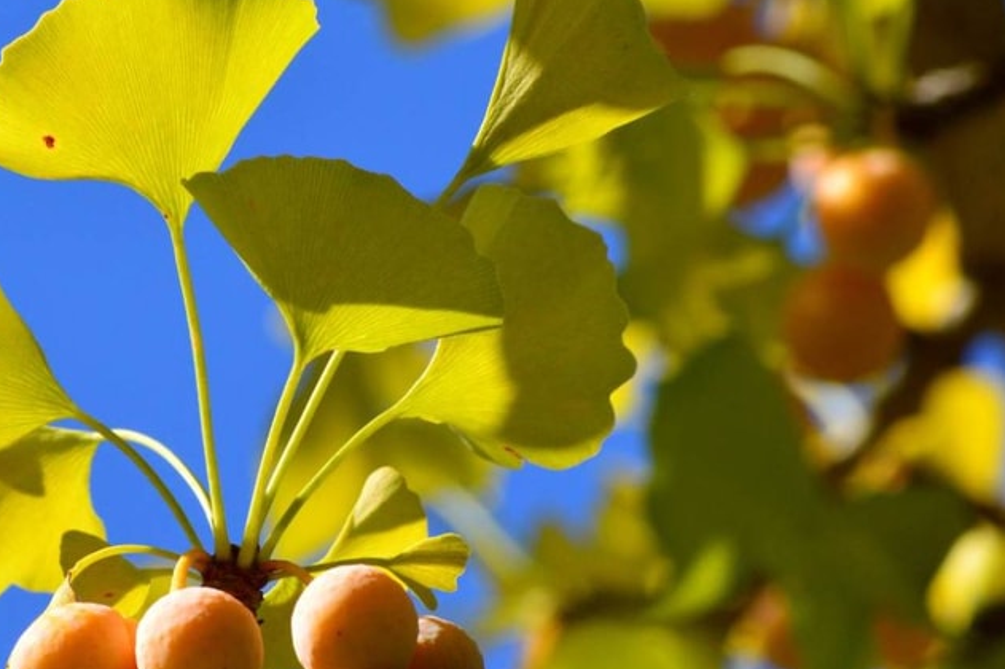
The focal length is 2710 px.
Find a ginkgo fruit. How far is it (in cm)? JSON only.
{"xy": [77, 668], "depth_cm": 49.3}
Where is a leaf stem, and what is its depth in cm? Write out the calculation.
Location: (201, 397)
Endpoints: (177, 219), (222, 558)
Apparent size = √((222 − 177)² + (558 − 219)²) = 342 px
Actual size ≈ 6.7 cm
Depth = focal length × actual size ÷ apparent size = 2710 × 6.7 ÷ 342 = 53.1 cm
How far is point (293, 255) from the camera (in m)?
0.490
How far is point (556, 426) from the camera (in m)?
0.540
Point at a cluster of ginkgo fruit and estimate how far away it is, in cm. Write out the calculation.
Location: (228, 650)
Endpoints: (7, 668), (465, 633)
Apparent size = √((465 − 7)² + (668 − 633)²) = 459 px
Actual size ≈ 8.4 cm
Depth = focal length × actual size ÷ apparent size = 2710 × 8.4 ÷ 459 = 49.6 cm
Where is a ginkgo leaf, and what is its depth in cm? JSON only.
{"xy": [137, 80], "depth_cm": 50.6}
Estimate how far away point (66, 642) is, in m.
0.493
